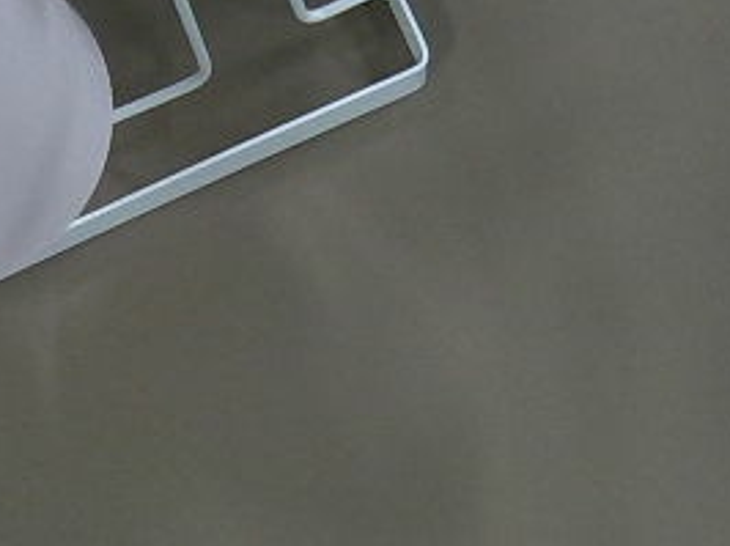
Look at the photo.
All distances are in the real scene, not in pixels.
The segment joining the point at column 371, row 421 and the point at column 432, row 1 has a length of 12.2 cm.
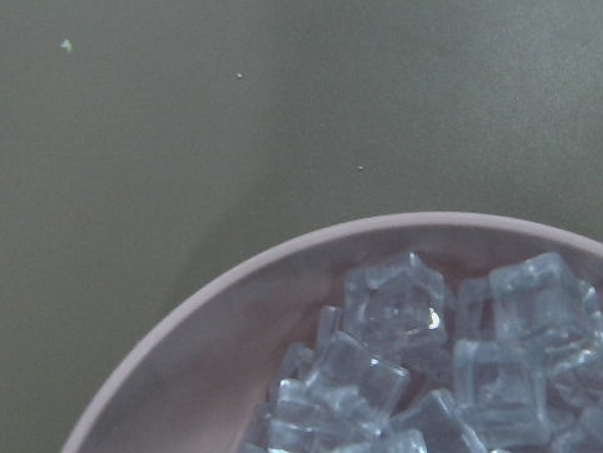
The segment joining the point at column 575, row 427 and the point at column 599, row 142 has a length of 13.4 cm.
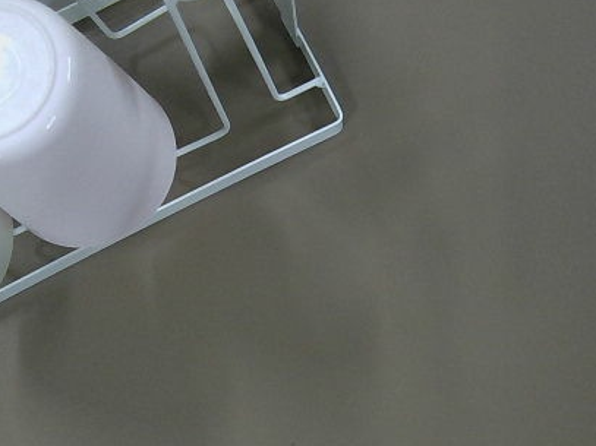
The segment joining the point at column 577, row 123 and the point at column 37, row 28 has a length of 27.7 cm.
